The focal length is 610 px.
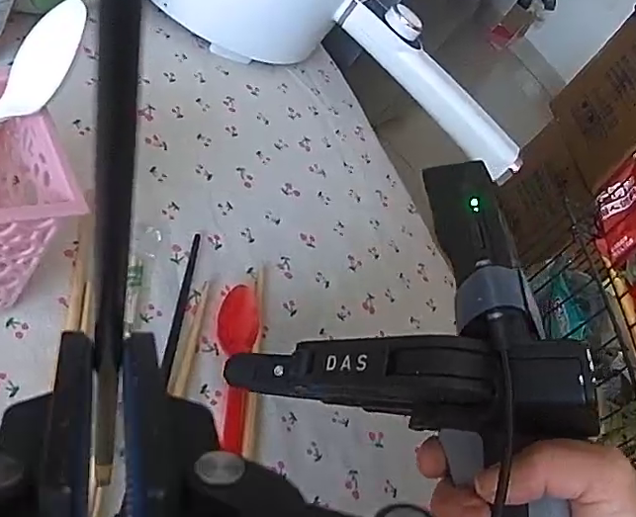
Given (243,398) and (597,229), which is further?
(597,229)

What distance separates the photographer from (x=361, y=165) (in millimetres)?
551

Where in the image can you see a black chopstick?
(118, 130)

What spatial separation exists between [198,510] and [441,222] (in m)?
0.189

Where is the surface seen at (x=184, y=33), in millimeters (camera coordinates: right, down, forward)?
(-111, -198, 500)

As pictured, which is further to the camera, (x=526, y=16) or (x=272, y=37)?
(x=526, y=16)

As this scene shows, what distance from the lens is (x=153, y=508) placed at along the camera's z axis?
0.071m

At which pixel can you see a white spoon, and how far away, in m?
(24, 93), 0.213 m

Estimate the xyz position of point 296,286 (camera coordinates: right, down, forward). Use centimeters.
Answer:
(-1.4, 1.8, 41.2)

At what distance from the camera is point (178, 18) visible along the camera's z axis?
0.476m

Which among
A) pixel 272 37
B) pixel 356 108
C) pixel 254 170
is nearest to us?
pixel 254 170

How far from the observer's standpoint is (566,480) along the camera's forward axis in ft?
0.658

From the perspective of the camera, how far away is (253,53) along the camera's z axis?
0.511 m

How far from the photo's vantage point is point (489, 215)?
24.0cm

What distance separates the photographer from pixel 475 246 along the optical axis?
0.776ft

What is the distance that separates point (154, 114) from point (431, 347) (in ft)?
0.949

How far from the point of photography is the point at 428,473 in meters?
0.241

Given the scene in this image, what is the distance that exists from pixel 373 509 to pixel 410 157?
103.5cm

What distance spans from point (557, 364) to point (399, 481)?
20.2 cm
